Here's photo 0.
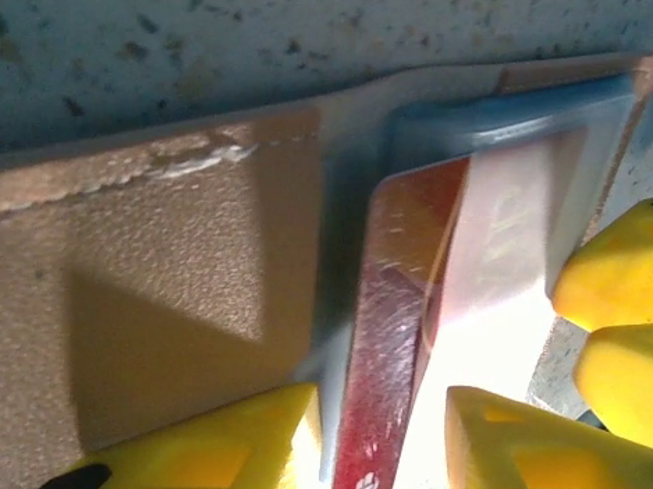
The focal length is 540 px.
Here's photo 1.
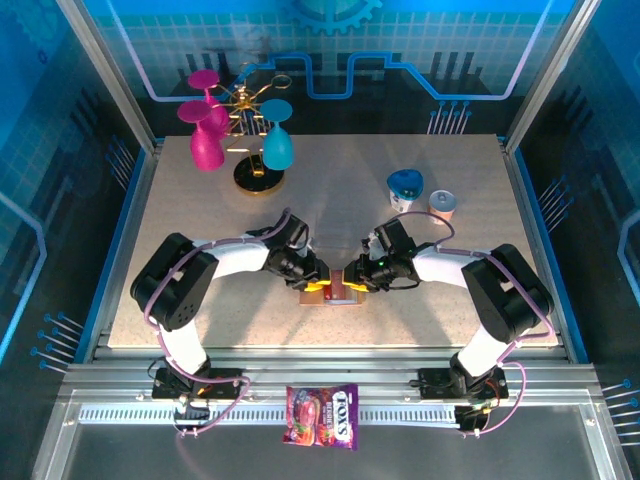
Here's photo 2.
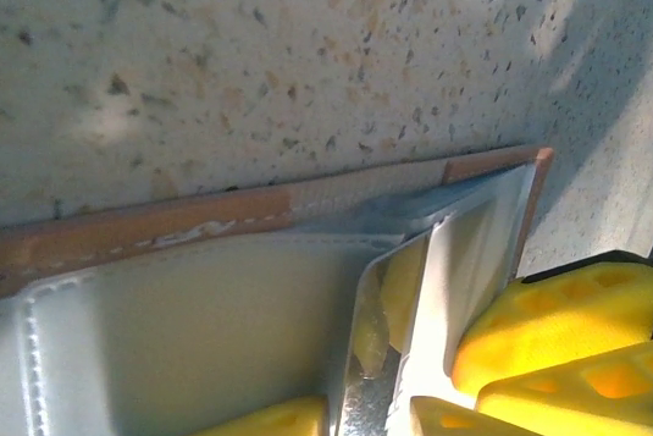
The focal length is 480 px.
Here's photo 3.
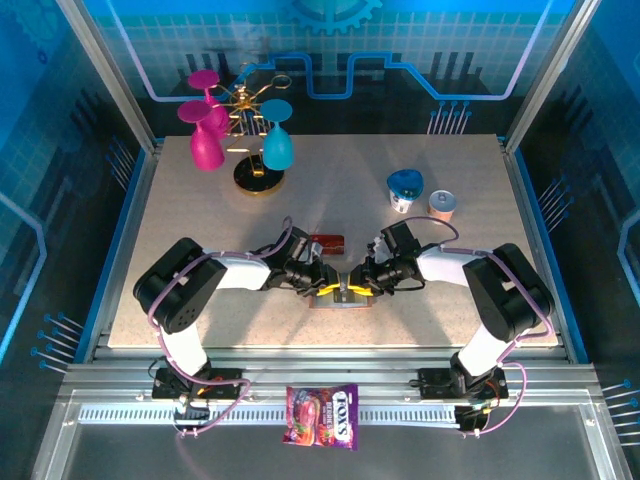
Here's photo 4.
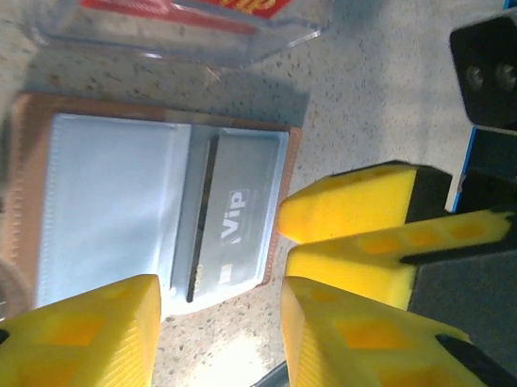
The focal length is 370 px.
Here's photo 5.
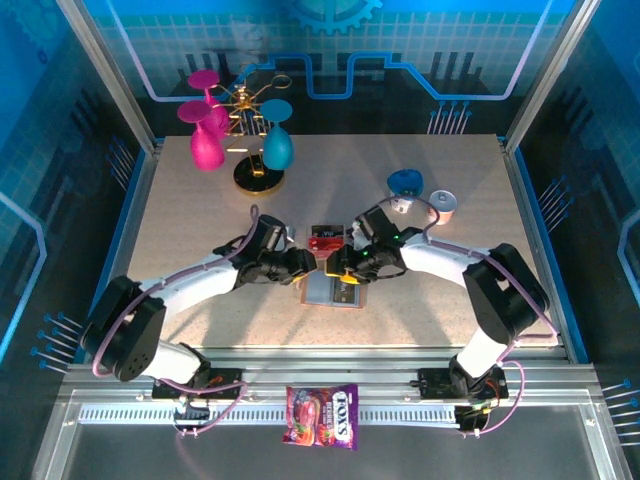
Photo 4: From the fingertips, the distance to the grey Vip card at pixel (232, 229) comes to 0.10 m.
